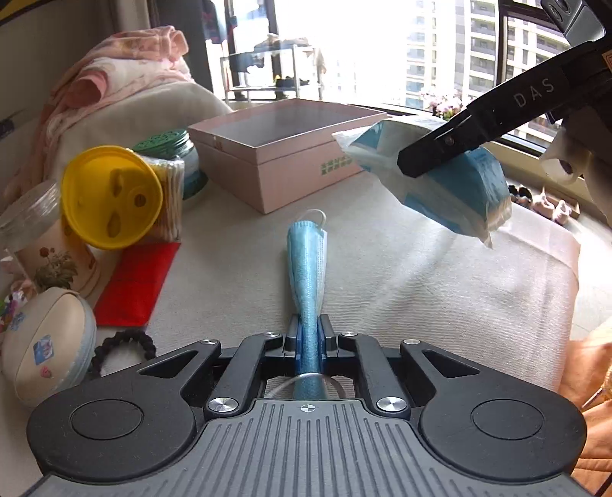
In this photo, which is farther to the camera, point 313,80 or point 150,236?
point 313,80

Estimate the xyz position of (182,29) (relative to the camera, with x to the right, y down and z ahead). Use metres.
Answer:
(-0.426, -0.763, 0.683)

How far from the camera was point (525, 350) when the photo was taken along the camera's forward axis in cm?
13.5

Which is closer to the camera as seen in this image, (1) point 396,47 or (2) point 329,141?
(2) point 329,141

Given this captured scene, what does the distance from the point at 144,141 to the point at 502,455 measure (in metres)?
0.36

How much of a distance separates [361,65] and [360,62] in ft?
0.10

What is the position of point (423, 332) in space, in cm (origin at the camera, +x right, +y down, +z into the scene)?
(7.0, 4.8, 15.9)

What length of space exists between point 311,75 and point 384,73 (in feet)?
1.93

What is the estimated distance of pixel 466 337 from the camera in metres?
0.15

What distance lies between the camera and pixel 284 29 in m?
2.06

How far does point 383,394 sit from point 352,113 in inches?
15.15

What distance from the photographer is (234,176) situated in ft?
0.95

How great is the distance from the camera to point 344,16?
172.0cm

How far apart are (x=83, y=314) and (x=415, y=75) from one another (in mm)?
2310

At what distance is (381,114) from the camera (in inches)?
12.49

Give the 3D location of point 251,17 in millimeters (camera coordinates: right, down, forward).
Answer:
(-548, -2337, 2082)

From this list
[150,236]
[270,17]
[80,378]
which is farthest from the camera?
[270,17]

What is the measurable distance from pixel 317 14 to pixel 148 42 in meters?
2.24

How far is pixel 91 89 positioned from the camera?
278 mm

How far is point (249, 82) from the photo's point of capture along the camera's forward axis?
250.1 centimetres

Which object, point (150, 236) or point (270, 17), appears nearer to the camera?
point (150, 236)

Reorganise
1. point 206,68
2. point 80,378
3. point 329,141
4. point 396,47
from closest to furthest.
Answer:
point 80,378, point 329,141, point 206,68, point 396,47

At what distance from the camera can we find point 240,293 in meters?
0.20
